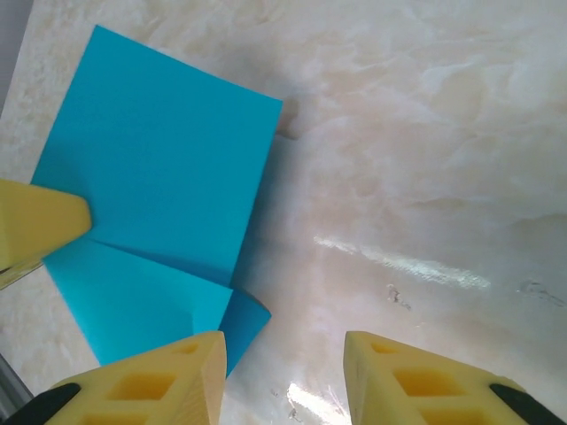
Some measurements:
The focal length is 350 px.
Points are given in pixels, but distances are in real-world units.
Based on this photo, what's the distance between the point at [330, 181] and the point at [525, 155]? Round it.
9 cm

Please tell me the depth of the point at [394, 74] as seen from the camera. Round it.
18 cm

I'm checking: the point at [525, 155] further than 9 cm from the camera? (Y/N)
Y

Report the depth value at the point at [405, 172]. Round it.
17 cm

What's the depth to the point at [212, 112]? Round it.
17 cm

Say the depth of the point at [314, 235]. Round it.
19 cm

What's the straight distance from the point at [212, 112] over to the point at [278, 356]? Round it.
13 cm

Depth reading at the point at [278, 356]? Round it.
19 cm

